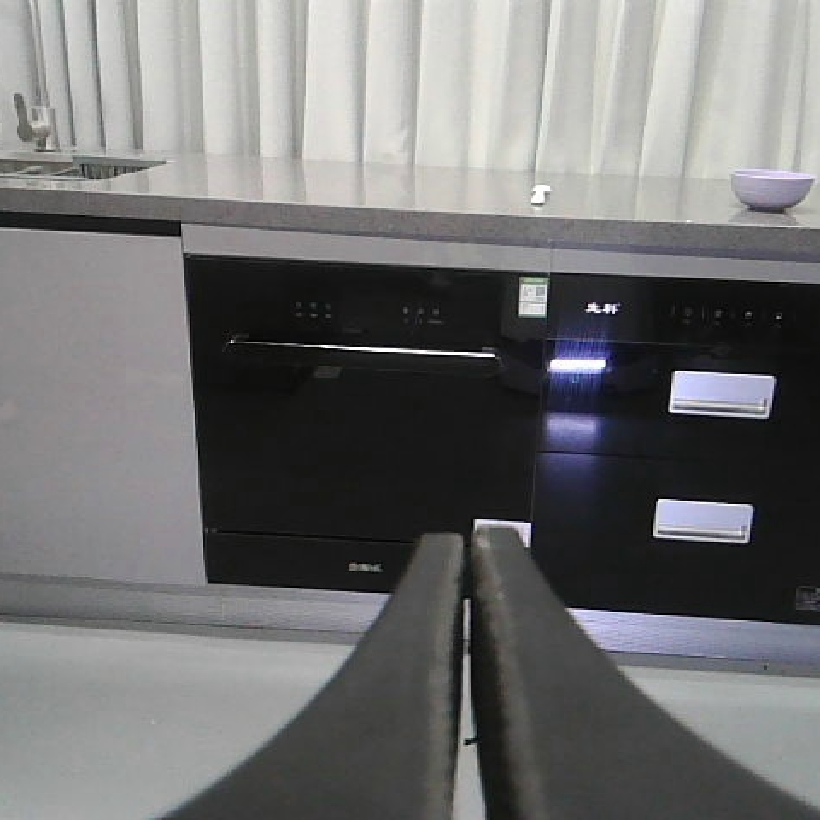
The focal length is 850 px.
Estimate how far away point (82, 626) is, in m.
1.605
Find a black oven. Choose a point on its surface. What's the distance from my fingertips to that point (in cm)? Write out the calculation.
Where the fingertips would meet: pixel (459, 588), depth ≈ 12.0 cm
Black oven: pixel (366, 393), depth ≈ 141.4 cm
Ahead = object depth - fingertip depth = 141.4 - 12.0 = 129.4 cm
Right of the fingertips ≈ -15.2 cm
Down from the fingertips ≈ 0.1 cm
Total distance = √(ahead² + right² + down²) = √(129.4² + (-15.2)² + 0.1²) = 130.3 cm
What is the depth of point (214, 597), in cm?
158.1
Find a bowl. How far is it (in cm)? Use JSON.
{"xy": [764, 188], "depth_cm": 136.7}
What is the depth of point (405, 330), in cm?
137.7
